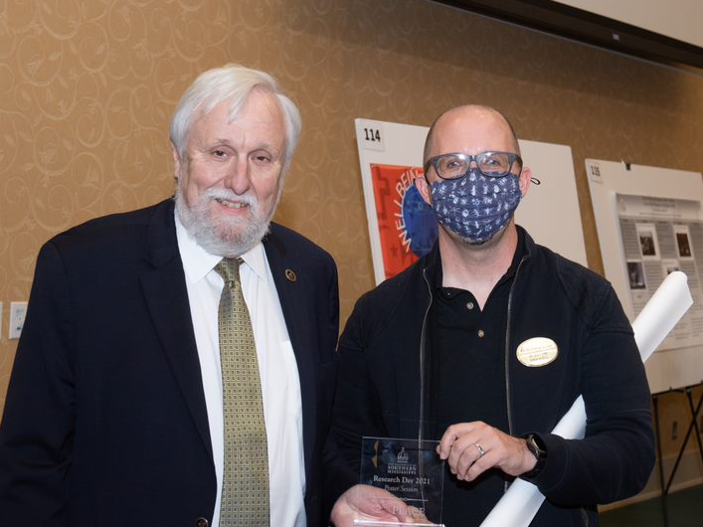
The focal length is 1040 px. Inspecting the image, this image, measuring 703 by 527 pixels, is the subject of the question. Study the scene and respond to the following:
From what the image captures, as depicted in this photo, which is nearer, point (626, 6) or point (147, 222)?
point (147, 222)

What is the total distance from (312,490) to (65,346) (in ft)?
1.63

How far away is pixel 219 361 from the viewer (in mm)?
1750

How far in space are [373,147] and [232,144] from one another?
208 centimetres

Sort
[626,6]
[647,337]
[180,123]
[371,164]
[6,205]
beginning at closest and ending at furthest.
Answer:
[180,123], [647,337], [6,205], [371,164], [626,6]

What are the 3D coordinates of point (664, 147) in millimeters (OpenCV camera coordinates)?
(1923, -711, 6294)

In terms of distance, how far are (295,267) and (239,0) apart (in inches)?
85.3

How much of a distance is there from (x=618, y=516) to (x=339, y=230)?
267 centimetres

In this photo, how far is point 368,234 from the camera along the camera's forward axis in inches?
169

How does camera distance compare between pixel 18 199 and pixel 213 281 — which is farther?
pixel 18 199

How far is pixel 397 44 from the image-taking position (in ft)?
14.7

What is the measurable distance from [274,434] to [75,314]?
0.39 meters

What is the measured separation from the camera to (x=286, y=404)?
1823mm

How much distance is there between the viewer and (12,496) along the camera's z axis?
5.30ft

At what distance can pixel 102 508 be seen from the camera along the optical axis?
1655mm

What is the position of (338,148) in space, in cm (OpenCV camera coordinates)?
(-5, -47, 423)

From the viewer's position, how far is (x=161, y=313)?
170 cm

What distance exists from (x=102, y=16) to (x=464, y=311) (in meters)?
2.06

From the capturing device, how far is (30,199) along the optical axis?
10.6ft

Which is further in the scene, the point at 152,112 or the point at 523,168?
the point at 152,112

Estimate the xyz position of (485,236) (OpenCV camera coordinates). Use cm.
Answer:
(24, -5, 187)

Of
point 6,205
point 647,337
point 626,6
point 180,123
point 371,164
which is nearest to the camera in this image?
point 180,123

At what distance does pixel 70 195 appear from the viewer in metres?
3.35
